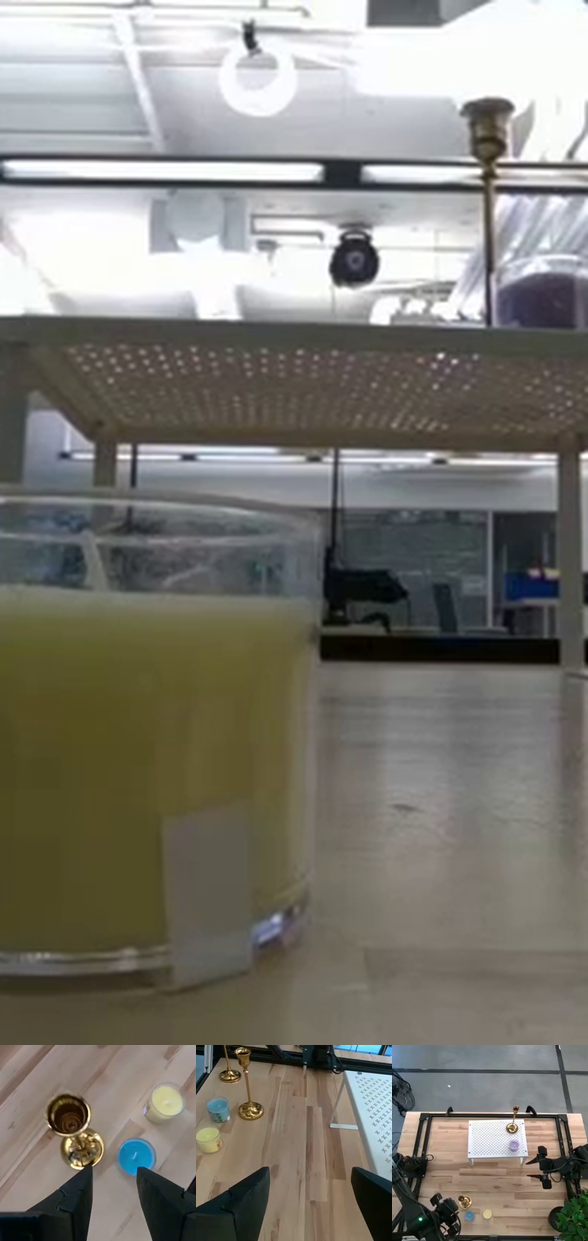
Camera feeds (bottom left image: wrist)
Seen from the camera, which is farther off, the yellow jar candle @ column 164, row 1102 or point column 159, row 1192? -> yellow jar candle @ column 164, row 1102
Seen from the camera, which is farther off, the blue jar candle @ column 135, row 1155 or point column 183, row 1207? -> blue jar candle @ column 135, row 1155
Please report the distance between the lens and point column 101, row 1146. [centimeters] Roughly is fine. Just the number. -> 28
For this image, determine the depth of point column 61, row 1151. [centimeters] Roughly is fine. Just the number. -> 28
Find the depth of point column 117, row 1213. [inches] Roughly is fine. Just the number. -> 11
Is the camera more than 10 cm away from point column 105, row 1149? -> yes
